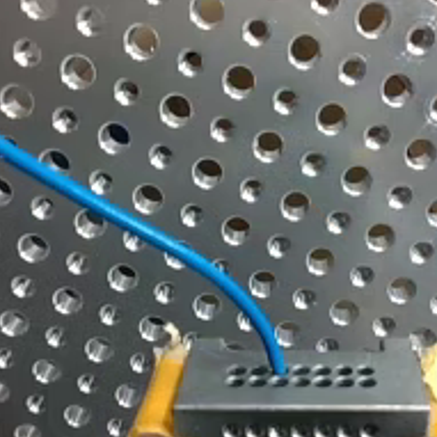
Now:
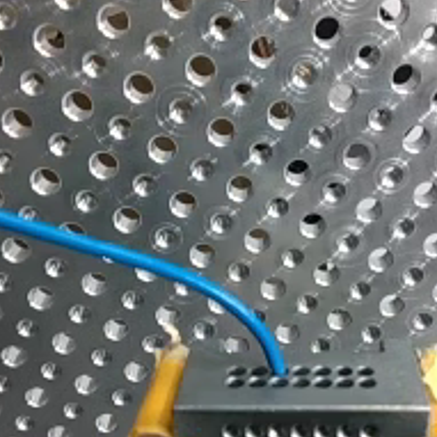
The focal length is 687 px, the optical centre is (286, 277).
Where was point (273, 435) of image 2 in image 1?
moved
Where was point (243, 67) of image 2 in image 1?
out of view
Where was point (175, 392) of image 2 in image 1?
on the gripper
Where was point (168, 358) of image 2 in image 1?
on the gripper
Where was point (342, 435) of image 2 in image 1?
moved
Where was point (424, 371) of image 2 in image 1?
on the gripper
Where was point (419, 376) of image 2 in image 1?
on the gripper
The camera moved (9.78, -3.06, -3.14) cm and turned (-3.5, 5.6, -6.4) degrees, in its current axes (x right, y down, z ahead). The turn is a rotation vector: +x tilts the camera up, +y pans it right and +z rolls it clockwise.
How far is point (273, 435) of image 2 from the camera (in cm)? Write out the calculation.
In image 1: it moved, so can't triangulate
Depth ≈ 11.1 cm
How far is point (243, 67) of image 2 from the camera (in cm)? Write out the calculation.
In image 1: out of view, so can't triangulate
Depth ≈ 21.1 cm
